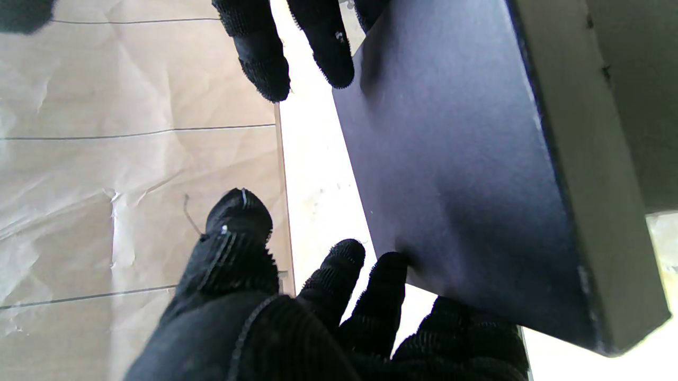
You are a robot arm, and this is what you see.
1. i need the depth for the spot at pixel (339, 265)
About 13.7 cm from the camera.
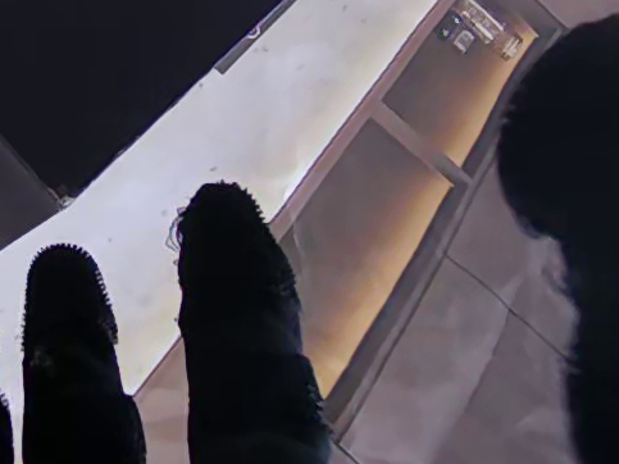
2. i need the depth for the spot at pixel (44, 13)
About 20.3 cm from the camera.
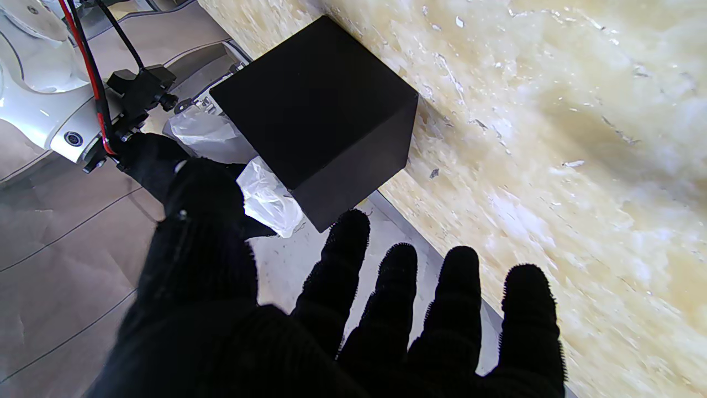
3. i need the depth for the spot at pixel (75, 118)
About 24.1 cm from the camera.
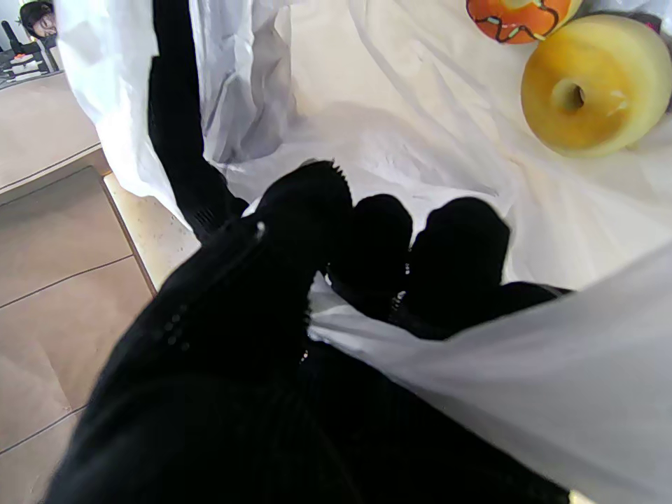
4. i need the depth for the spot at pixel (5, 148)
About 68.8 cm from the camera.
